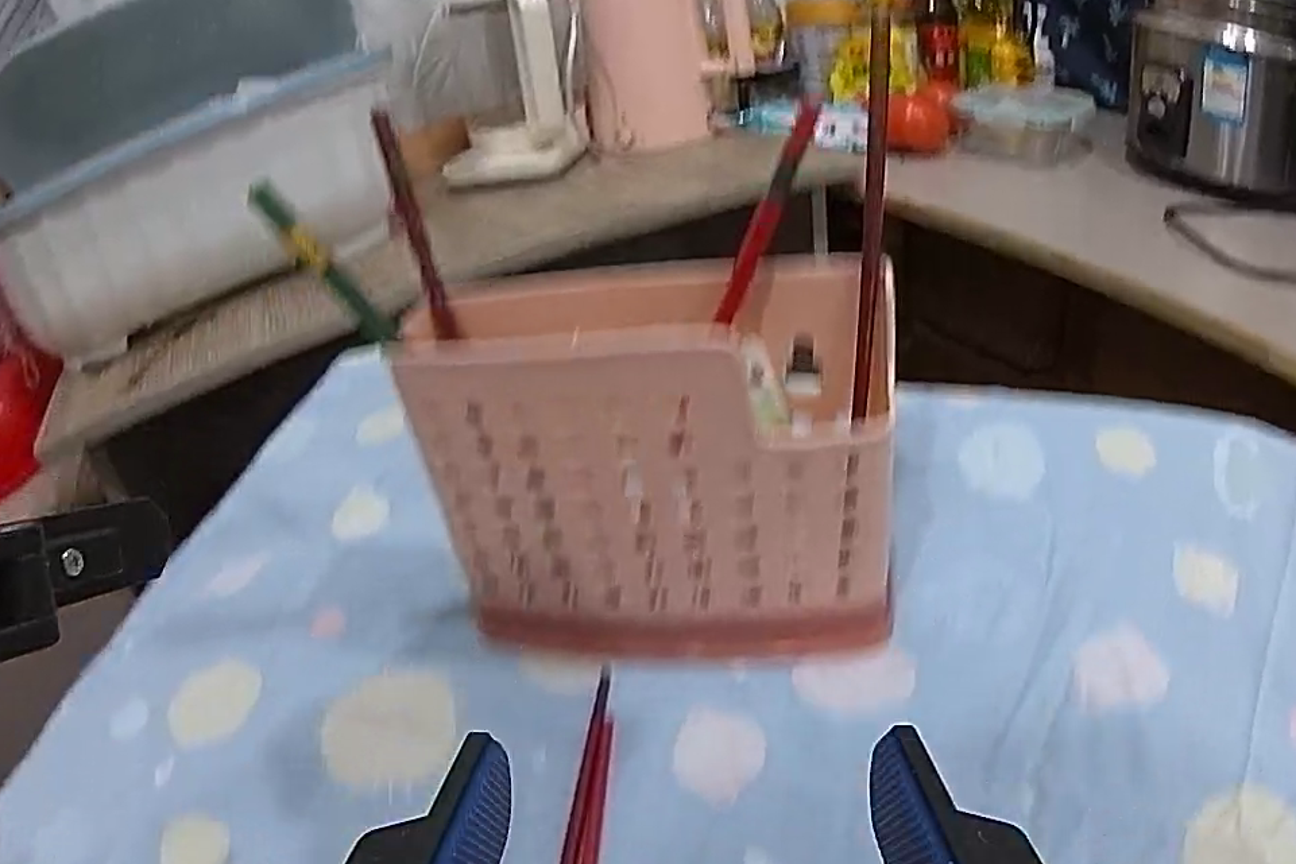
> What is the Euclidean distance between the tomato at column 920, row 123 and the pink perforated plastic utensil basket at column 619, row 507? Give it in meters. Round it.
0.76 meters
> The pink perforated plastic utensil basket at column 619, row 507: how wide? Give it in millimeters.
179 millimeters
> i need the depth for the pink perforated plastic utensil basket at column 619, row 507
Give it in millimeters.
311 millimeters
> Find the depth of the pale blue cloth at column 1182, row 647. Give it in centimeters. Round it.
31 centimeters
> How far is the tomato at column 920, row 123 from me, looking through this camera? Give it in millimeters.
838 millimeters
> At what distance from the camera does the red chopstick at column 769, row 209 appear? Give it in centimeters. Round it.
29 centimeters
